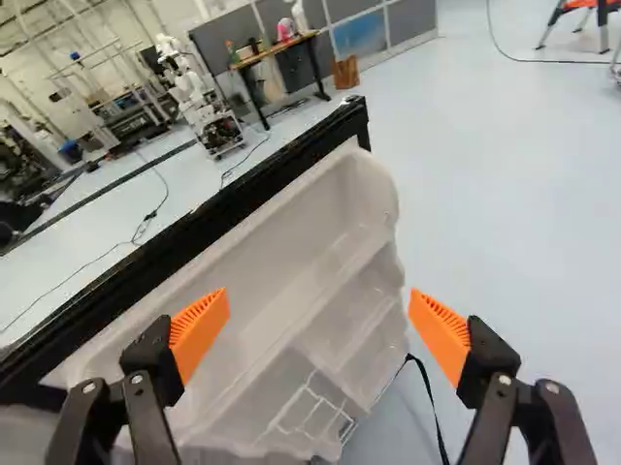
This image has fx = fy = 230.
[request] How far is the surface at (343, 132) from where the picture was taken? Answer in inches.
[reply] 11.1 inches
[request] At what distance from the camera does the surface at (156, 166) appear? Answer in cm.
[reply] 348.2 centimeters
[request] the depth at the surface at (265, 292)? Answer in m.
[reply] 0.305 meters
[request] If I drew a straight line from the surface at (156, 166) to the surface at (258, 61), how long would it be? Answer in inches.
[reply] 83.5 inches
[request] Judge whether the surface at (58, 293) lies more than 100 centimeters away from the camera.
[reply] yes
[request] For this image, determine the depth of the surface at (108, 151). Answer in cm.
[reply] 458.0 centimeters
